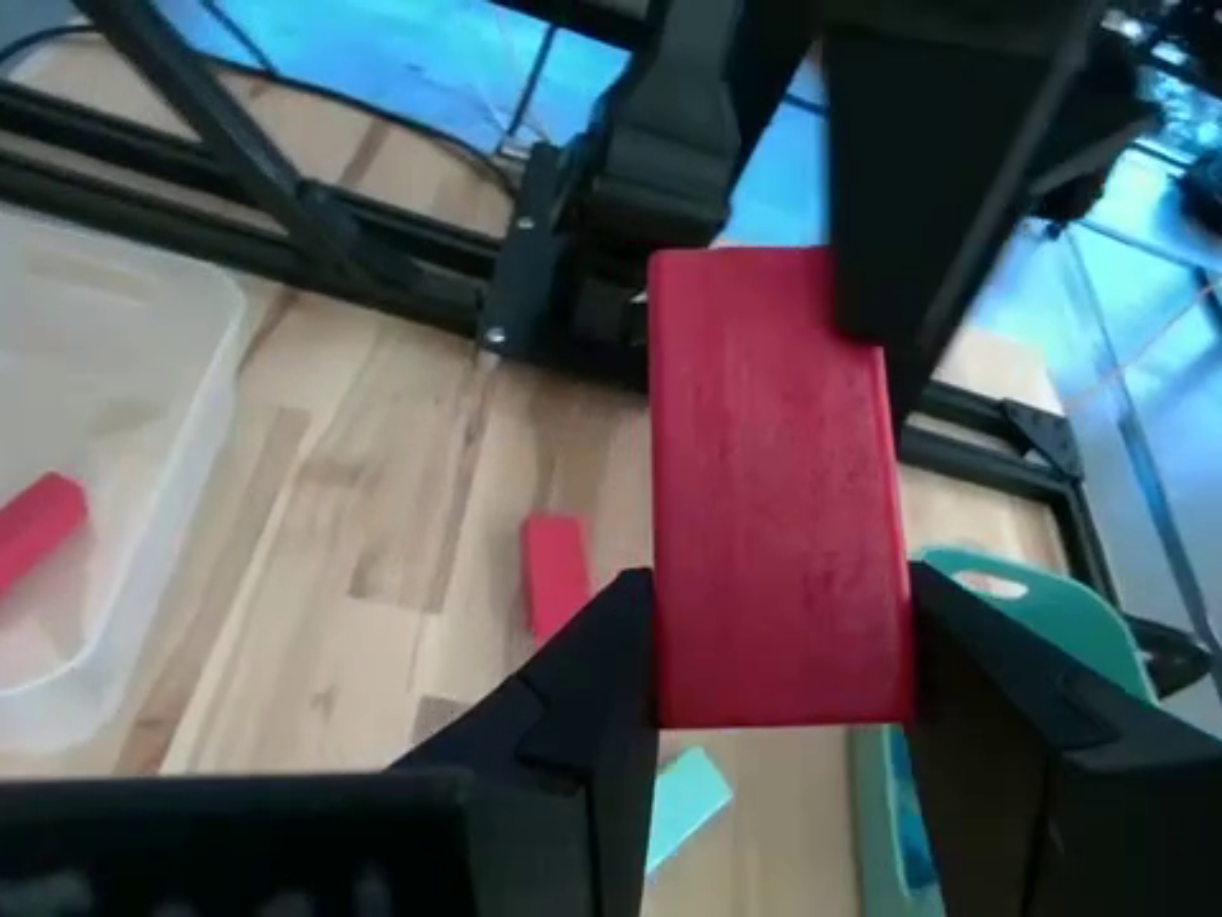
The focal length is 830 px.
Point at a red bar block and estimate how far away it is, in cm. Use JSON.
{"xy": [782, 485], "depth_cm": 9.8}
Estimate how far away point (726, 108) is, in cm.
42.5
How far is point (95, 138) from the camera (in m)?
0.467
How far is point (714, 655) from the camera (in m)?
0.093
